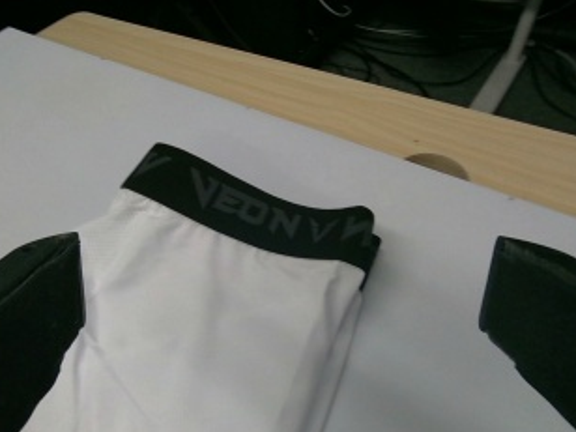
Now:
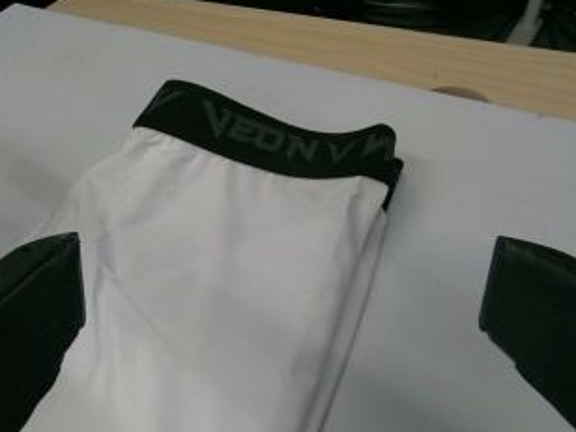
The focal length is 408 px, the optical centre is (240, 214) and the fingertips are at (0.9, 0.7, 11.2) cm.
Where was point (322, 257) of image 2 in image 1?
[299, 337]
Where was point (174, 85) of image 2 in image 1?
[163, 149]
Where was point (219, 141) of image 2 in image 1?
[205, 211]
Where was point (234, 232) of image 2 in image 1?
[216, 306]
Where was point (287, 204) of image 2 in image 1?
[267, 281]
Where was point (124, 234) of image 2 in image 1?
[108, 300]
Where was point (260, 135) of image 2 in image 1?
[245, 207]
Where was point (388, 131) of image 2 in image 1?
[367, 214]
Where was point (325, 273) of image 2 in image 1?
[302, 353]
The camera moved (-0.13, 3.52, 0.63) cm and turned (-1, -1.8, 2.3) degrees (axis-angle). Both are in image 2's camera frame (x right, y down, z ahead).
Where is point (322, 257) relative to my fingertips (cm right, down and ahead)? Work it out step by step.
Same point in image 1: (299, 337)
Lens distortion: small
Corrected for the turn = (299, 337) rotated by (1, 1.8, -2.3) degrees = (317, 327)
Disparity in y = 327 - 257 = 70 px
Pixels from centre = 327 - 214 = 113 px
Depth = (focal length × move down - pixels from centre × move ahead) / disparity = (408 × 3.52 - 113 × 0.63) / 70 = (1436.16 - 71.19) / 70 = 1364.97 / 70 = 19.5 cm
Right of the camera = (x - centre x) × depth / focal length = (322 - 240) × 19.5 / 408 = 3.9 cm
Down from the camera = (y - centre y) × depth / focal length = (257 - 214) × 19.5 / 408 = 2.1 cm
Offset = (right, down, depth) - fingertips = (3.9, 2.1, 19.5) - (0.9, 0.7, 11.2) = (3.0, 1.4, 8.3) cm
Would the fingertips close on that exact spot? no
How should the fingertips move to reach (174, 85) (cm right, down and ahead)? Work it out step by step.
Same point in image 1: (163, 149)
Lens distortion: small
Corrected for the turn = (163, 149) rotated by (1, 1.8, -2.3) degrees = (173, 145)
Disparity in y = 145 - 85 = 60 px
Pixels from centre = 145 - 214 = -69 px
Depth = (focal length × move down - pixels from centre × move ahead) / disparity = (408 × 3.52 - (-69) × 0.63) / 60 = (1436.16 - (-43.47)) / 60 = 1479.63 / 60 = 24.7 cm
Right of the camera = (x - centre x) × depth / focal length = (174 - 240) × 24.7 / 408 = -4.0 cm
Down from the camera = (y - centre y) × depth / focal length = (85 - 214) × 24.7 / 408 = -7.8 cm
Offset = (right, down, depth) - fingertips = (-4.0, -7.8, 24.7) - (0.9, 0.7, 11.2) = (-4.9, -8.5, 13.5) cm
Would the fingertips close on that exact spot? no
